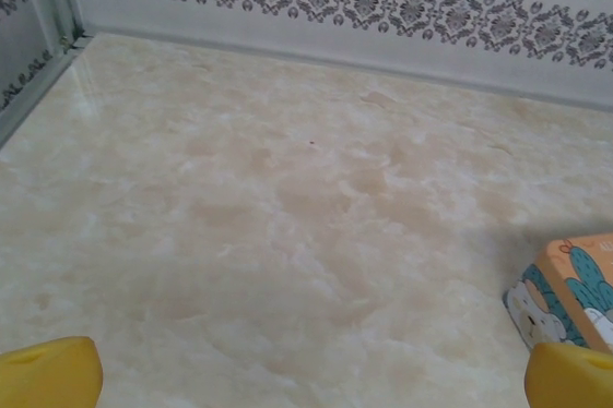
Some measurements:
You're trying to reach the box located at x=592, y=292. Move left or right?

right

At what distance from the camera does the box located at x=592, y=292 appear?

28.6 cm

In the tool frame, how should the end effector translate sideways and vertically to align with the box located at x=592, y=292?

18.8 cm right, then 10.6 cm down

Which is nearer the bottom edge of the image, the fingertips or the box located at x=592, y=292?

the fingertips

